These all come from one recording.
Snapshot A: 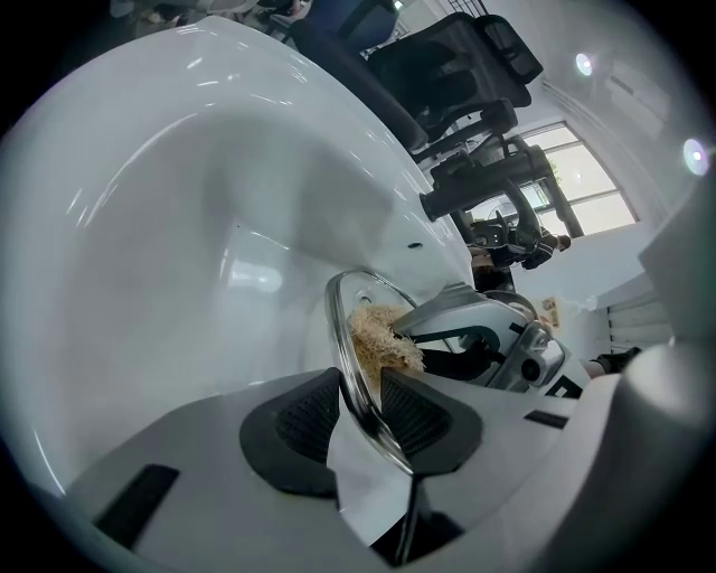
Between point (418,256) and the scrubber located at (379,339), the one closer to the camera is the scrubber located at (379,339).
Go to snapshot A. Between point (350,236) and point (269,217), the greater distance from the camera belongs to point (350,236).
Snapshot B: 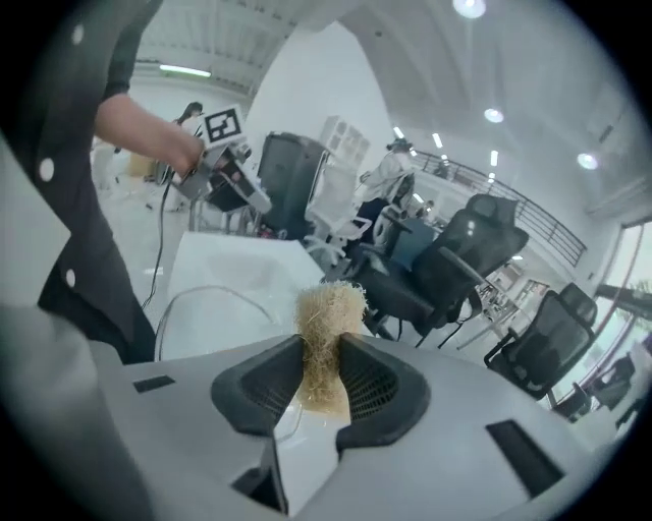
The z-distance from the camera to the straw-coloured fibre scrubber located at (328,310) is 9.8 cm.
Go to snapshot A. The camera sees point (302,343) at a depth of 17.4 cm.
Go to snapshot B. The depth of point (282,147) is 125.7 cm.
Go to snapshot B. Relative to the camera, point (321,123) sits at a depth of 204.7 cm.
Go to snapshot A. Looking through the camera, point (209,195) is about 9.1 cm away.
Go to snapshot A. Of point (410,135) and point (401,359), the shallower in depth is point (401,359).
